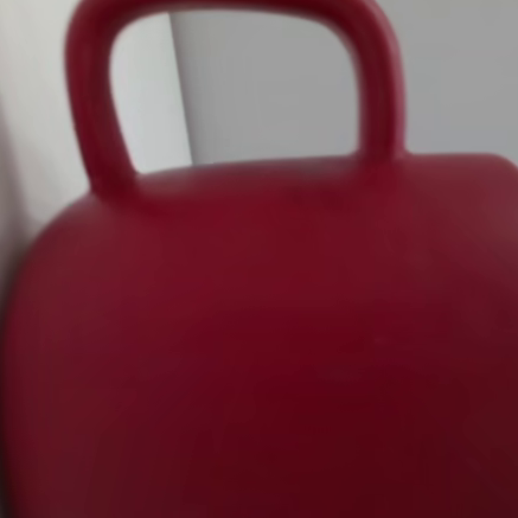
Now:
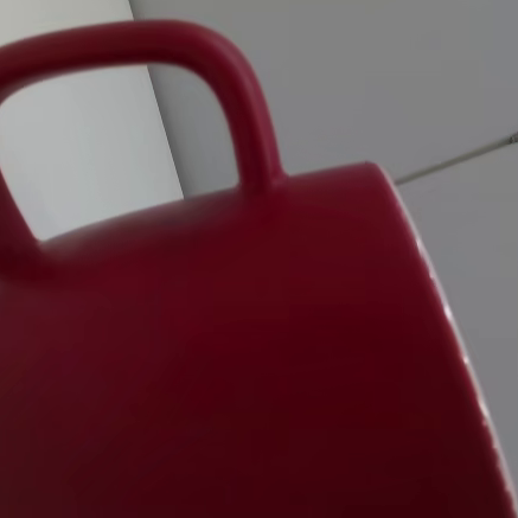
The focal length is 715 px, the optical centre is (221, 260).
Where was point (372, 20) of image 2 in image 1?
out of view
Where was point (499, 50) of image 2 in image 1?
out of view
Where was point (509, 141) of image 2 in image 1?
out of view
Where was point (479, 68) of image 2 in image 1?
out of view
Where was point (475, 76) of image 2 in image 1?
out of view
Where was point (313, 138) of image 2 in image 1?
out of view
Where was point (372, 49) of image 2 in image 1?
out of view
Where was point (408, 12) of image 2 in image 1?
out of view
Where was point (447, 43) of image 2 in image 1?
out of view
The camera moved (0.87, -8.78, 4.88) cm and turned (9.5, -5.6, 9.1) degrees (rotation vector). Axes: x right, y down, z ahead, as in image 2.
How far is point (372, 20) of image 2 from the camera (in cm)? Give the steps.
Same point in image 1: out of view, so can't triangulate
Depth by eye: about 43.5 cm
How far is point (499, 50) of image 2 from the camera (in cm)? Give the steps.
Same point in image 1: out of view, so can't triangulate
Depth by eye: about 42.1 cm
